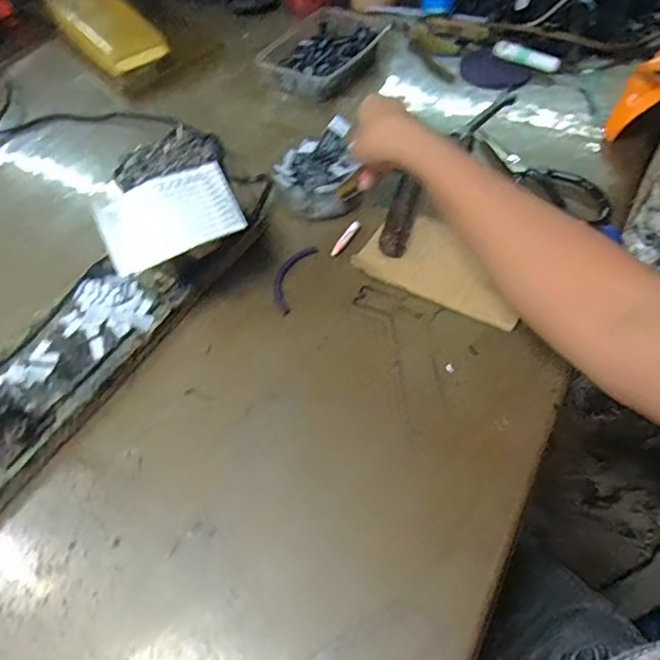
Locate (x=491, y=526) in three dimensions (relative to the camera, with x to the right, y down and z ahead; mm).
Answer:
(111, 136, 373)

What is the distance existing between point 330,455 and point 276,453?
0.041 metres

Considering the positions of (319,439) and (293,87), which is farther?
(293,87)

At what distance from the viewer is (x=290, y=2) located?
84.9cm

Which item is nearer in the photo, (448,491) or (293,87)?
(448,491)

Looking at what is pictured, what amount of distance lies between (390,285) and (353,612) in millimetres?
274

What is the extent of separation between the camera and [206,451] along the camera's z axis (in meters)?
0.416

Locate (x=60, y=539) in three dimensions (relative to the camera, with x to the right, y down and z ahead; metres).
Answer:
(-0.189, 0.147, 0.380)

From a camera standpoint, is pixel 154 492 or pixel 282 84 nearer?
pixel 154 492

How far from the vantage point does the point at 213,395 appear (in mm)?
449

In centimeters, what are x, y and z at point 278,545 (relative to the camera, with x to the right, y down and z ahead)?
(-3.6, 14.9, 37.4)

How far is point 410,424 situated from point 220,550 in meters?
0.166

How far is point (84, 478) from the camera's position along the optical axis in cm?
40.9

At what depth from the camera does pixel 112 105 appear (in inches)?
28.60

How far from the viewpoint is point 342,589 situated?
0.358 meters

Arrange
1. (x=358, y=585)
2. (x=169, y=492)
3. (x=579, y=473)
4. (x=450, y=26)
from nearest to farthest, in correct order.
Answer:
(x=358, y=585) < (x=169, y=492) < (x=579, y=473) < (x=450, y=26)

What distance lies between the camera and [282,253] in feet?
1.792

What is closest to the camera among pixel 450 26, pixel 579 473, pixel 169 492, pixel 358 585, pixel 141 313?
pixel 358 585

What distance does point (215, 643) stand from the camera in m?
0.337

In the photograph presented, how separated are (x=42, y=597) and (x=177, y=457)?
12.2cm

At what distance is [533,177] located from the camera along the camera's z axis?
57.3cm

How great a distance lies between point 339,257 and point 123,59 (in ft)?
1.576

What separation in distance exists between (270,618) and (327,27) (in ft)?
2.437
